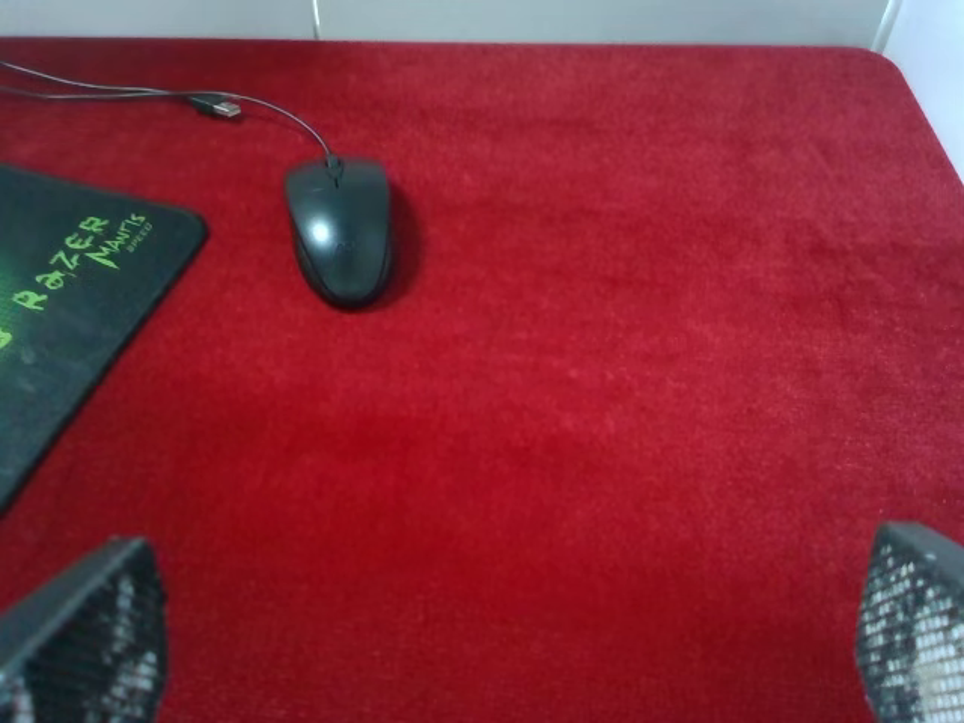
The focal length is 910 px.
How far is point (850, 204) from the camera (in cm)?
55.4
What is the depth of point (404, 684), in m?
0.358
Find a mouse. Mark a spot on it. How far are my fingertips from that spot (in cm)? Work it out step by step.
Where the fingertips would meet: at (504, 590), depth ≈ 12.0 cm
Mouse: at (342, 229), depth ≈ 47.5 cm
Ahead = object depth - fingertip depth = 47.5 - 12.0 = 35.5 cm
Right of the fingertips ≈ -7.6 cm
Down from the fingertips ≈ -9.8 cm
Straight-line distance = √(ahead² + right² + down²) = √(35.5² + (-7.6)² + (-9.8)²) = 37.6 cm
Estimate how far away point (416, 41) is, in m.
0.662
